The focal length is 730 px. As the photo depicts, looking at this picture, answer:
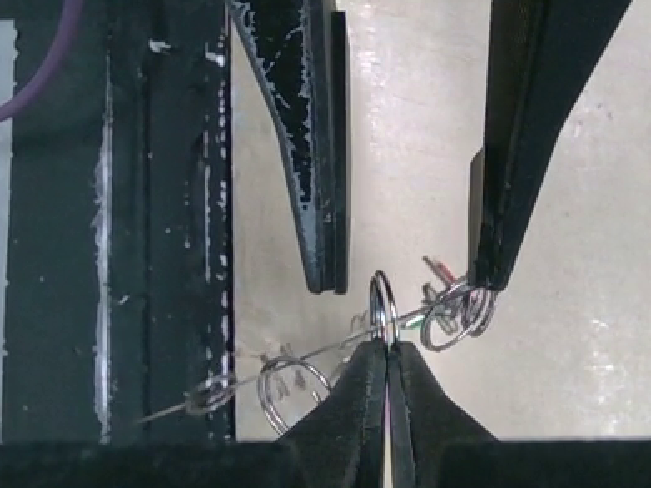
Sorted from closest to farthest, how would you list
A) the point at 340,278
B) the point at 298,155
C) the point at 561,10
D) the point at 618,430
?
the point at 561,10, the point at 298,155, the point at 340,278, the point at 618,430

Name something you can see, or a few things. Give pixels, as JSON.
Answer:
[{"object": "thin silvery metal keyring", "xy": [378, 298]}]

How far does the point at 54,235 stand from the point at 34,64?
0.092 m

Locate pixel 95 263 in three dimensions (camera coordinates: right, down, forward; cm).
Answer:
(-11.7, 1.0, 38.7)

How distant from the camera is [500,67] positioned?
0.132m

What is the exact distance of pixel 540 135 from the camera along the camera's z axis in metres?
0.117

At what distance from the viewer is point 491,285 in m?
0.141

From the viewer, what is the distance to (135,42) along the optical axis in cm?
39.8

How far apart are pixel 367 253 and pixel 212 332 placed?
91 mm

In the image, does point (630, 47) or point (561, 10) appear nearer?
point (561, 10)

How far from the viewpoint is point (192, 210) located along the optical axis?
0.393 metres

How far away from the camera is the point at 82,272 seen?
0.386 metres

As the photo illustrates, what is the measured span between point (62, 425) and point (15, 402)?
26 mm

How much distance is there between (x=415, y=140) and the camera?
400 millimetres

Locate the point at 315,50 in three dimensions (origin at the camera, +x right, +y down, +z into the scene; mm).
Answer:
(-1, -30, 111)

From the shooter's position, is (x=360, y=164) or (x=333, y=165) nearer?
(x=333, y=165)

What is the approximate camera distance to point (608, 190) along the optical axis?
39.9cm

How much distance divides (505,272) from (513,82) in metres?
0.038
